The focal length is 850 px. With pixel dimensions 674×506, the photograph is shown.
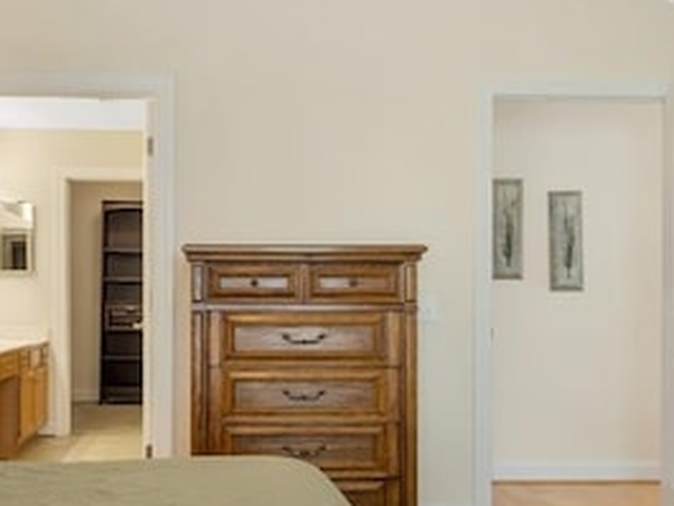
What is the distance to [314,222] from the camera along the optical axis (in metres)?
3.88

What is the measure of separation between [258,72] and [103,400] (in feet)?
17.2

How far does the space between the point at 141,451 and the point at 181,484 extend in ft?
13.8

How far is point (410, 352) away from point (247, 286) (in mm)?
689

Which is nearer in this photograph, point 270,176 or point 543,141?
point 270,176

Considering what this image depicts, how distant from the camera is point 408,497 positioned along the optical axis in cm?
342

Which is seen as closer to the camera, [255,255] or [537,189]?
[255,255]

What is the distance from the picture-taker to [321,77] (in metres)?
3.89

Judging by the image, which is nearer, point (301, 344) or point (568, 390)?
point (301, 344)

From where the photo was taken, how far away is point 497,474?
5.13 m

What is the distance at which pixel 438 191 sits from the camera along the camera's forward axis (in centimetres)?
395

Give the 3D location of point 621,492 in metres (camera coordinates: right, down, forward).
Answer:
(1.52, 1.29, 4.89)

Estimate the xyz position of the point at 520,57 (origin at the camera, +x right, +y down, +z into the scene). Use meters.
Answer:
(0.83, -0.91, 4.01)

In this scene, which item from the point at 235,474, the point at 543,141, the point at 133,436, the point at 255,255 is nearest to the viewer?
the point at 235,474

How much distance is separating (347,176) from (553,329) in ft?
6.38

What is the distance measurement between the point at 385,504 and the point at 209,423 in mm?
755

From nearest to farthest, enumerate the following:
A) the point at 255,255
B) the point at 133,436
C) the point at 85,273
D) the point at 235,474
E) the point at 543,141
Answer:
the point at 235,474 < the point at 255,255 < the point at 543,141 < the point at 133,436 < the point at 85,273

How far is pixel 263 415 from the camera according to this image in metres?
3.34

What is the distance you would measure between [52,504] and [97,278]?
6.91 metres

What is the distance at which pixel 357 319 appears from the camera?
3.39 m

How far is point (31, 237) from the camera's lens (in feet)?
21.2

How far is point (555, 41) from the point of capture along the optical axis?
4039 mm

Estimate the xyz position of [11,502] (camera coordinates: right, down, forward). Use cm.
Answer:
(-62, 47, 158)
